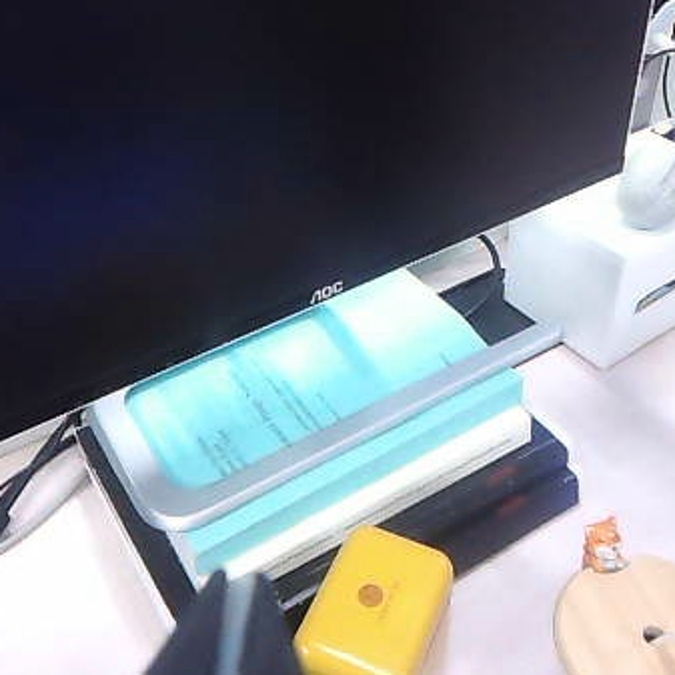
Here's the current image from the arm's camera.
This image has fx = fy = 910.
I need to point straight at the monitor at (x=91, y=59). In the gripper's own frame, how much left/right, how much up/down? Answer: Go 3.9 in left and 2.1 in down.
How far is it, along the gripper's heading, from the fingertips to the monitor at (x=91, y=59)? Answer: About 12.9 in along the axis.
